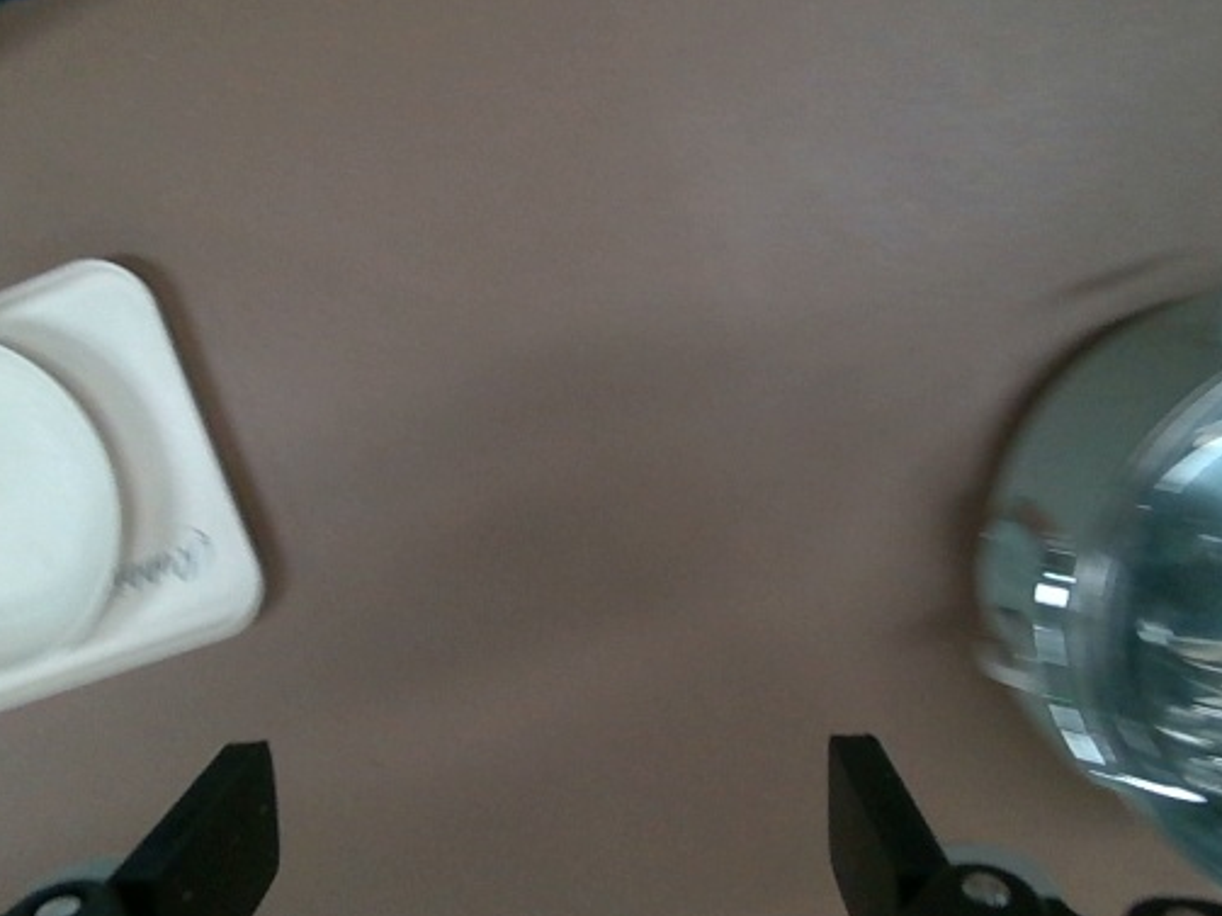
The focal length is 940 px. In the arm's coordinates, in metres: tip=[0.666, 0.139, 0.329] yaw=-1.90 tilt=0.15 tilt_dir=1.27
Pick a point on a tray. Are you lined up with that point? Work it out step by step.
Tray: at (163, 411)
Where the gripper would land: (686, 449)
Gap right in the picture ≈ -0.290 m
Gap up in the picture ≈ 0.019 m
Picture right, in the arm's axes = (cos(yaw), sin(yaw)) = (cos(-1.90), sin(-1.90)) = (-0.323, -0.946)
Picture up, in the arm's axes = (-sin(yaw), cos(yaw)) = (0.946, -0.323)
Move = gap right × picture right + gap up × picture up = -0.290 × (-0.323, -0.946) + 0.019 × (0.946, -0.323) = (0.112, 0.268) m
New position = tip + move = (0.666, 0.139) + (0.112, 0.268) = (0.778, 0.407) m
Length of the move = √(0.112² + 0.268²) = 0.290 m
Lined up (within 0.02 m)? 0.290 ≥ 0.02, so no
